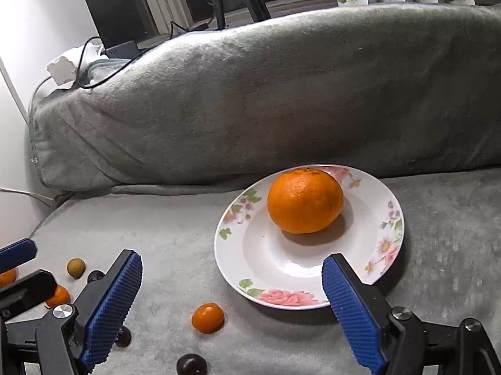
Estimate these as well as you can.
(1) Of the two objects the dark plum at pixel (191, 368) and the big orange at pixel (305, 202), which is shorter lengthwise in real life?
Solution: the dark plum
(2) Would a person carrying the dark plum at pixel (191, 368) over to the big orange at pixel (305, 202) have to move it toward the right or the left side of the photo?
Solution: right
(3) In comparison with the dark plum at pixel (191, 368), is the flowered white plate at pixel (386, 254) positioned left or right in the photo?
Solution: right
